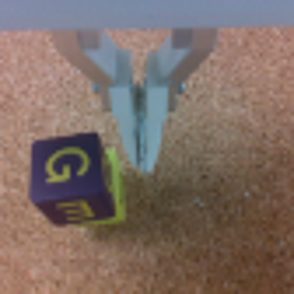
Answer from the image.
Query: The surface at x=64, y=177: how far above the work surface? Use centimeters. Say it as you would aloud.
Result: Seven centimetres.
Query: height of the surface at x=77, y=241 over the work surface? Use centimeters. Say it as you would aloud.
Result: Zero centimetres.
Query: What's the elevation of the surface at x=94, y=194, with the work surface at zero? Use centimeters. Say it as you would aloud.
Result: Seven centimetres.
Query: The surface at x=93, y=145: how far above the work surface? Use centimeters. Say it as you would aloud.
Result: Seven centimetres.
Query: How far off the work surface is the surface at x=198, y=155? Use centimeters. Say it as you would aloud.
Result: Zero centimetres.
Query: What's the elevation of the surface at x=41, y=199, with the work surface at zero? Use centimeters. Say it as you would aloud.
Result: Seven centimetres.
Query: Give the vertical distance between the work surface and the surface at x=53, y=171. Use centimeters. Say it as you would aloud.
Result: Seven centimetres.
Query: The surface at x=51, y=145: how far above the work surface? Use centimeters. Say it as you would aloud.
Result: Seven centimetres.
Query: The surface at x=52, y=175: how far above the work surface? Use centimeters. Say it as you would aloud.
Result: Seven centimetres.
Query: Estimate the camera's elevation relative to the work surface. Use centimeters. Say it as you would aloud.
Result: Twenty-two centimetres.
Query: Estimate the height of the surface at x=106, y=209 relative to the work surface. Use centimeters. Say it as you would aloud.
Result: Five centimetres.
